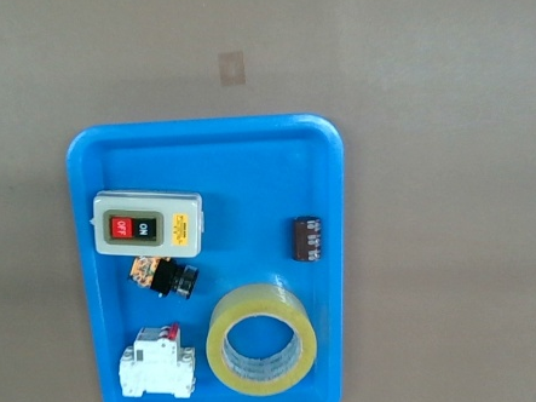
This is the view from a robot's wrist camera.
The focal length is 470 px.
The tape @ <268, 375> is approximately 111 mm in width.
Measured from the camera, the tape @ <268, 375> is 500 mm away.
